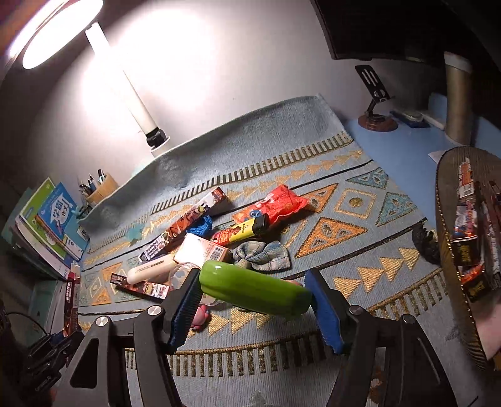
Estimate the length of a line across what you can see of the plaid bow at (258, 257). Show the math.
Real span: about 6.4 cm
Edge pixels: (232, 257), (290, 257)
Apparent span = 290 - 232 = 58 px
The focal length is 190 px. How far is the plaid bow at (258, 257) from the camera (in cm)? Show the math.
Distance = focal length * real span / apparent span = 190 * 6.4 / 58 = 21.0 cm
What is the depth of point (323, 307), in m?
0.084
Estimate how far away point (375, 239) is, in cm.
17.5
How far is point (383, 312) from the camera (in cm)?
12.8
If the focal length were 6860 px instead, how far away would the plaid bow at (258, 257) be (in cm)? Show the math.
Distance = focal length * real span / apparent span = 6860 * 6.4 / 58 = 757.0 cm
